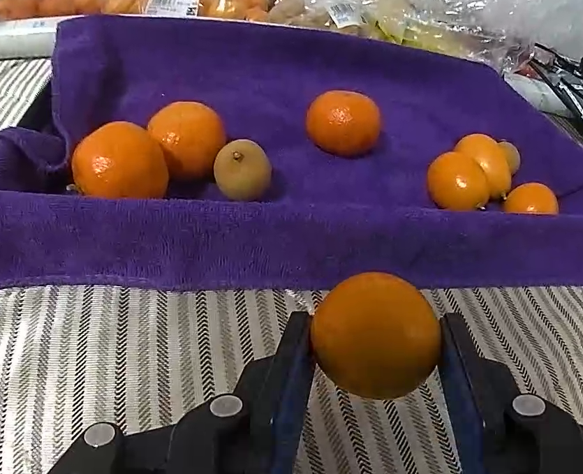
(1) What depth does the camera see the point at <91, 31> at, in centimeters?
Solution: 24.7 cm or so.
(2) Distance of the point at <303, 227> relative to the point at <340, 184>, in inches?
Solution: Roughly 2.9 in.
